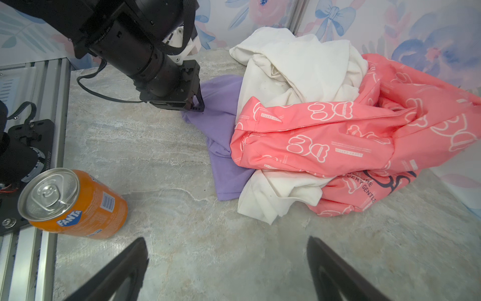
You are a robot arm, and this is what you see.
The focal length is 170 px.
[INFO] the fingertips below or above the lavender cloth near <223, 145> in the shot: Below
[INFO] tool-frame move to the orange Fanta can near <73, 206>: Left: 157 mm; down: 39 mm; forward: 70 mm
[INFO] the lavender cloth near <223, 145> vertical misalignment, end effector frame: Down: 50 mm
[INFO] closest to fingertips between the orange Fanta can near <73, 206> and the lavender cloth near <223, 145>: The orange Fanta can
